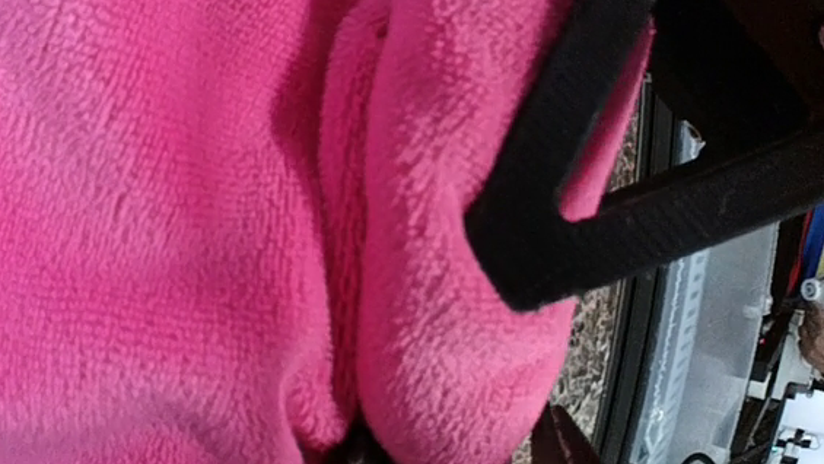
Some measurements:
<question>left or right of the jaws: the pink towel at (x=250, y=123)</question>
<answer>It's left for the pink towel at (x=250, y=123).</answer>
